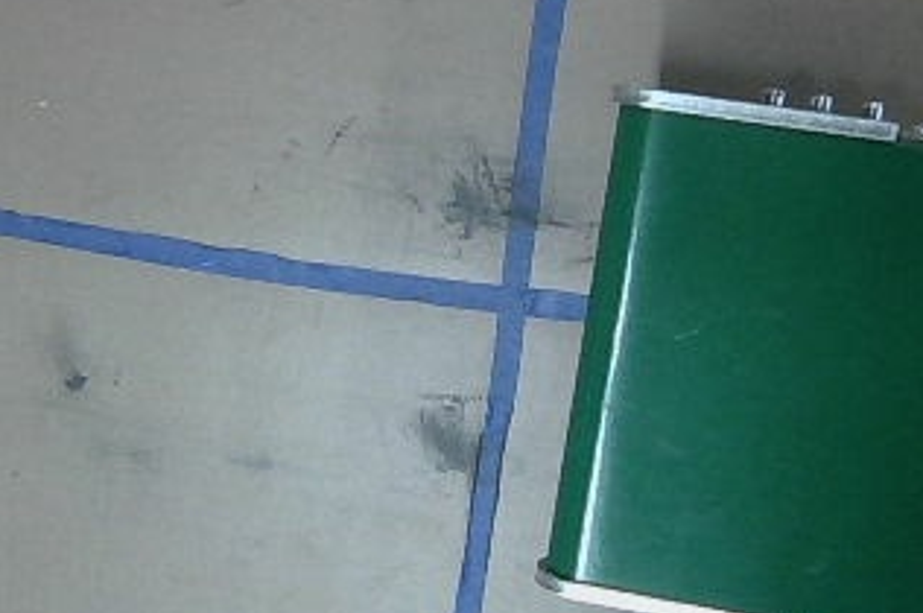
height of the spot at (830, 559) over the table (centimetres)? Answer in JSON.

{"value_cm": 7.2}

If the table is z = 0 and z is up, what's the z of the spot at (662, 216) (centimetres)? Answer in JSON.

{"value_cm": 7.2}

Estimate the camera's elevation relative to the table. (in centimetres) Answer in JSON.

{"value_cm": 48.3}

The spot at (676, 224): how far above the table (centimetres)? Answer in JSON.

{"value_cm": 7.2}

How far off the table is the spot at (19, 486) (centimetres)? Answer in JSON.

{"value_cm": 0.0}

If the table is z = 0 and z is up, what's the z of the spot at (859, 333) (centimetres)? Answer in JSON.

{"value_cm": 7.1}

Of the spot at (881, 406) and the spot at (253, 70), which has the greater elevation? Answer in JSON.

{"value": "spot at (881, 406)"}

